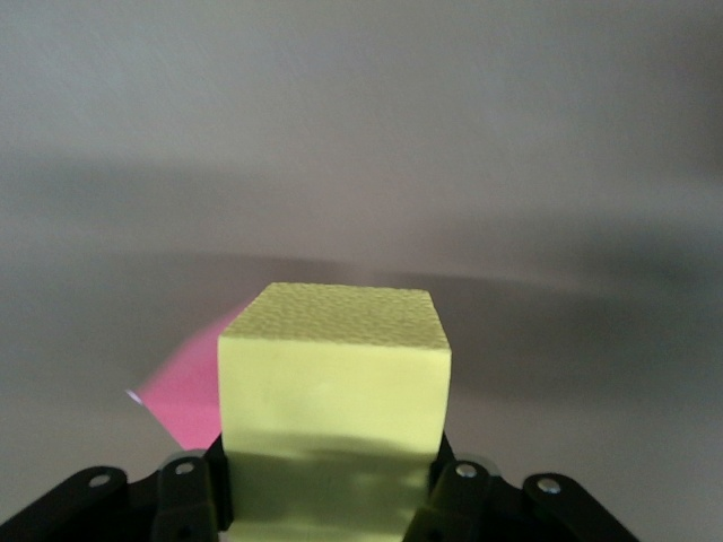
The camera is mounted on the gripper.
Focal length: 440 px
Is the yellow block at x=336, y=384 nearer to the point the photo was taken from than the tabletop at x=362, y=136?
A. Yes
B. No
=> A
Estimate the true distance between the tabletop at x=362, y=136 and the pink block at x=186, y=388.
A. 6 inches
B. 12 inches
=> A
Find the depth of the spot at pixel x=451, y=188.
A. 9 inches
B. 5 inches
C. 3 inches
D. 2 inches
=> A
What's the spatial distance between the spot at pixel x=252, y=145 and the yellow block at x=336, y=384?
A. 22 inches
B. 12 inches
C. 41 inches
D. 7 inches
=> D
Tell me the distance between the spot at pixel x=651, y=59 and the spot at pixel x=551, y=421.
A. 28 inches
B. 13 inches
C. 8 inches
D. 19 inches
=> C
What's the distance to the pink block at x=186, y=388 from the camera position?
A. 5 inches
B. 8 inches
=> B
